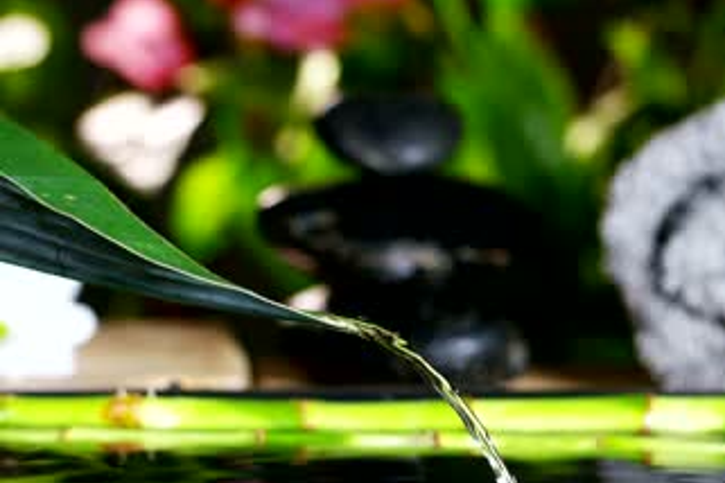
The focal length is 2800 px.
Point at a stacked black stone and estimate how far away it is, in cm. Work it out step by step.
Pixel: (412, 244)
Edges: (330, 107), (491, 382)
Size in the image = √((491 − 330)² + (382 − 107)²) = 319 px
Real size ≈ 14.7 cm
Distance = focal length × real size ÷ size in the image = 2800 × 14.7 ÷ 319 = 129.0 cm
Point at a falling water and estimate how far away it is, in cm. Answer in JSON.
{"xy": [452, 402], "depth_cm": 77.0}
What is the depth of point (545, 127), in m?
1.510
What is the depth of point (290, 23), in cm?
151.5
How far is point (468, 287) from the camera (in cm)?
129.7
